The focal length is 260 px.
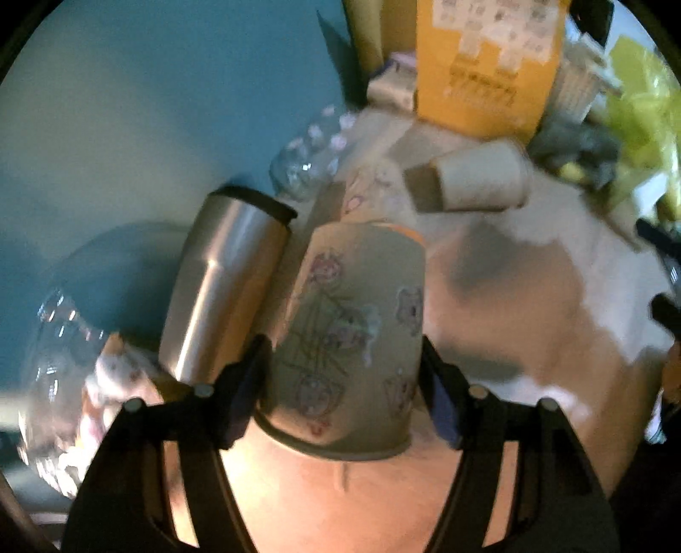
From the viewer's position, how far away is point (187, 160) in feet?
0.563

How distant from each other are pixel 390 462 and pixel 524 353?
0.153m

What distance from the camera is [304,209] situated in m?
0.272

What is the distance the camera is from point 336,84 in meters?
0.243

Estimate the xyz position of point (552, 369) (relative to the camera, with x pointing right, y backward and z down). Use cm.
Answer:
(20.3, -17.3, 8.9)

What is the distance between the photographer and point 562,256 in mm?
201

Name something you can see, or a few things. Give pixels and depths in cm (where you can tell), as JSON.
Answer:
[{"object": "patterned paper cup", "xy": [353, 332], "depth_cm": 7.8}, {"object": "steel tumbler", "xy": [226, 285], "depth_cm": 18.4}, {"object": "clear plastic bottle", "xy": [311, 158]}]

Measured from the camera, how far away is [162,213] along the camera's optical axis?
0.597 feet

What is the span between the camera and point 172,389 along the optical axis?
19.1 centimetres

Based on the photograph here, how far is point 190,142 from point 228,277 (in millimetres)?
115

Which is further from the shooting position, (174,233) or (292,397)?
(174,233)

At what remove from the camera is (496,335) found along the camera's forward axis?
0.197m

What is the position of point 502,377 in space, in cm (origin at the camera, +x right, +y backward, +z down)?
(14.4, -18.5, 8.9)

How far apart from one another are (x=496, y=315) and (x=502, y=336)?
20mm

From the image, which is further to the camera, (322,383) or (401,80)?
(401,80)

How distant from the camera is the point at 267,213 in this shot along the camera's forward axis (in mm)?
193

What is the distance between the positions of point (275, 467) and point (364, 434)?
19.4cm

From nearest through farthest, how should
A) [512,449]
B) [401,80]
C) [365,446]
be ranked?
1. [365,446]
2. [512,449]
3. [401,80]
